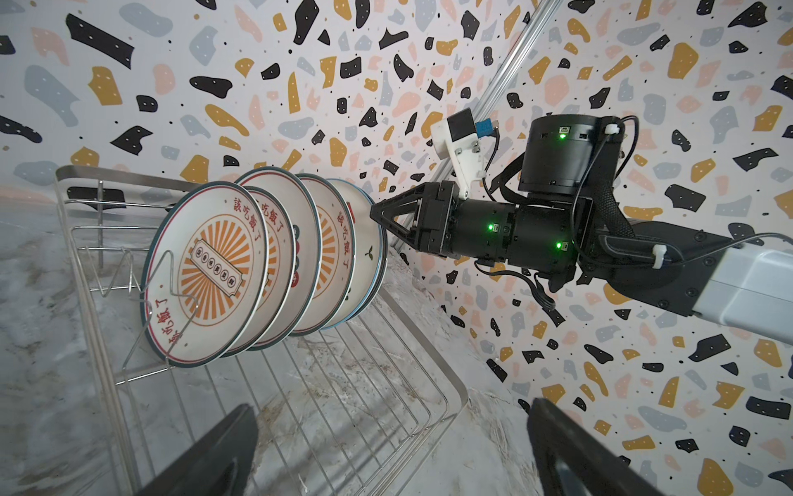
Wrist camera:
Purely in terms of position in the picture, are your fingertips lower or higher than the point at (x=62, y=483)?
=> higher
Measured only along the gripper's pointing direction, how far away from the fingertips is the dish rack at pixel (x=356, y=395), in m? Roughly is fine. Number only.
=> 0.21
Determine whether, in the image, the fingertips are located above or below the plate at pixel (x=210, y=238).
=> below
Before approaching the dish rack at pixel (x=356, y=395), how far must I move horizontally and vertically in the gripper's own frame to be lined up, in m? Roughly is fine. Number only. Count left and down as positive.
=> (0.05, 0.25)
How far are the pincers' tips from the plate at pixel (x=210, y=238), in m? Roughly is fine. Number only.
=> 0.29
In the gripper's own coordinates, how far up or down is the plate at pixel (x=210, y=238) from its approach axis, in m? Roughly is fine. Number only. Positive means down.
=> 0.03
